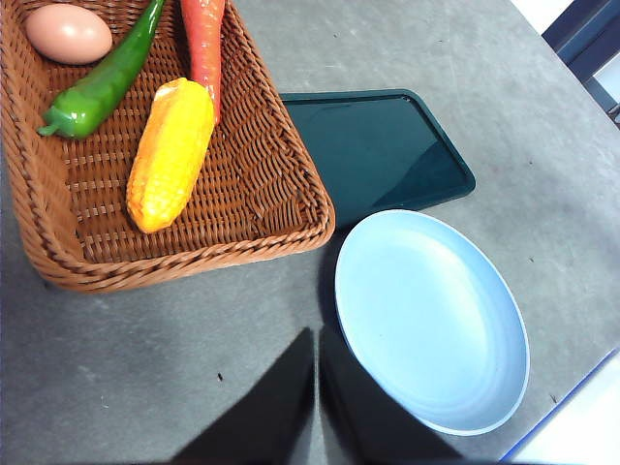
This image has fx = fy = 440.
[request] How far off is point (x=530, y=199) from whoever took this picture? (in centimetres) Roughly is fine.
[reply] 60 cm
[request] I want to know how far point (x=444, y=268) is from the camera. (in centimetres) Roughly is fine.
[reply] 45 cm
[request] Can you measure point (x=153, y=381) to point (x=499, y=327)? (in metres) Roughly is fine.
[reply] 0.32 m
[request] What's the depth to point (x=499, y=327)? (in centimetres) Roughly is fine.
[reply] 43 cm
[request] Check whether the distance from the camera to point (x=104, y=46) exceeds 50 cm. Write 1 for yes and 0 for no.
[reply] 0
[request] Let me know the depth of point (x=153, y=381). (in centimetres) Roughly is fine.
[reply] 28 cm
